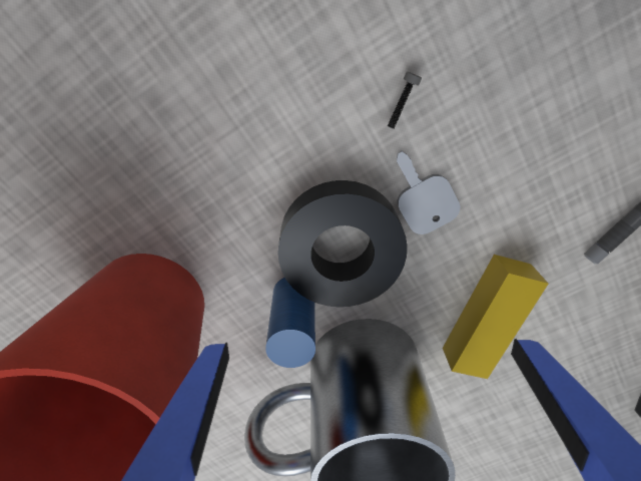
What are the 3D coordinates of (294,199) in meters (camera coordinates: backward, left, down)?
(-0.220, 0.013, -0.021)

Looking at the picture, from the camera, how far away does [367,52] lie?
7.44 inches

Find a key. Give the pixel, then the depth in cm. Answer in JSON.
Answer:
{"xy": [426, 198], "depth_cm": 21.8}

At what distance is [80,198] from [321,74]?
13.6cm

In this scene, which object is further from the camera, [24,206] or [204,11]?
[24,206]

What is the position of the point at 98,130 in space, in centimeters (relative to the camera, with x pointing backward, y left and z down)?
(-20.2, 10.5, -5.2)

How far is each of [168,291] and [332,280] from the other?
8.1 centimetres

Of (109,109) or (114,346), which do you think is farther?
(109,109)

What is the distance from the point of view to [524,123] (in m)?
0.20

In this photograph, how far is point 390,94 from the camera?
197 mm

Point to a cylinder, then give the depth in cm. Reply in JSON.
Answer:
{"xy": [290, 328], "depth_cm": 20.1}

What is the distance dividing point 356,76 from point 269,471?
19.4 centimetres

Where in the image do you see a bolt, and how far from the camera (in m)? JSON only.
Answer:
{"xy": [404, 97], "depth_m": 0.193}

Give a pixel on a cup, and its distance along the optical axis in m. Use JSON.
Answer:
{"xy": [107, 349], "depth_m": 0.156}

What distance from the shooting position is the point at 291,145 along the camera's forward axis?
207mm

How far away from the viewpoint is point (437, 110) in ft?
0.66

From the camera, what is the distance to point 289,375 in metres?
0.28

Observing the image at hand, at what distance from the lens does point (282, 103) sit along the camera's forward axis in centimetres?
19.8

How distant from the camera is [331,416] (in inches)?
8.12

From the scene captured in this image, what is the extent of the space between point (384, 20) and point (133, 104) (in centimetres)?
11.8

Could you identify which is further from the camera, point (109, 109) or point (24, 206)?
point (24, 206)

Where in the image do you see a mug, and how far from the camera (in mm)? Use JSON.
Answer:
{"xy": [359, 407], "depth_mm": 201}

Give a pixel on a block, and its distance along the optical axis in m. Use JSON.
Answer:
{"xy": [493, 316], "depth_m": 0.233}
